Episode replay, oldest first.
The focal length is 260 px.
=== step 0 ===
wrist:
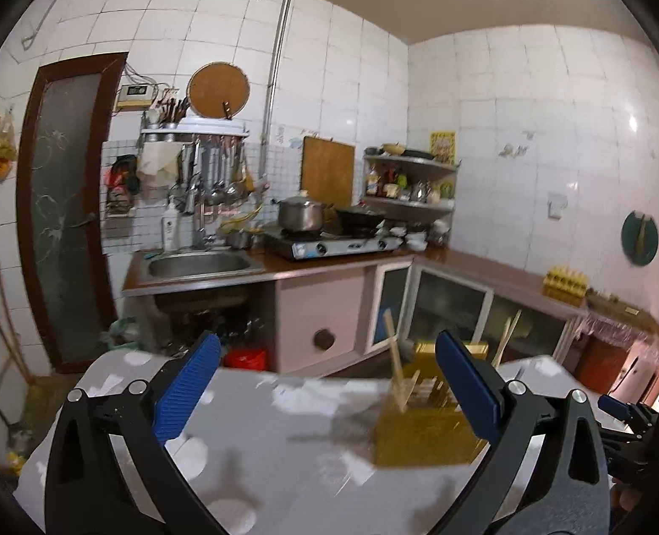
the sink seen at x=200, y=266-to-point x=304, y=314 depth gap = 0.21 meters
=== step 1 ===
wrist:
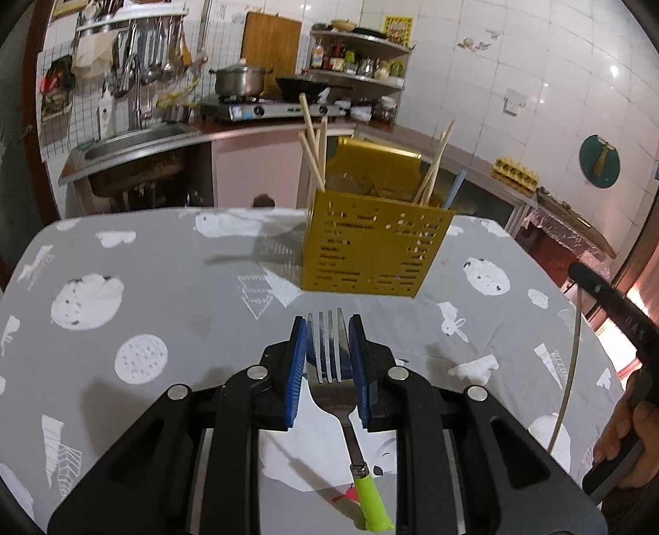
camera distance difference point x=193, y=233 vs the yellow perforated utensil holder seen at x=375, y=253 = 0.06 meters
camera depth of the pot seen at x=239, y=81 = 0.92 meters
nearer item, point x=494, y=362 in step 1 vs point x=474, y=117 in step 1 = Point x=494, y=362 in step 1
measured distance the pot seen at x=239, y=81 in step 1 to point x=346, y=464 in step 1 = 1.33 meters
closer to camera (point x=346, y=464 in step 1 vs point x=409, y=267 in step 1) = Point x=346, y=464 in step 1
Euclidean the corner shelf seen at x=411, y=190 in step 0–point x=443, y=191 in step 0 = 0.27 meters
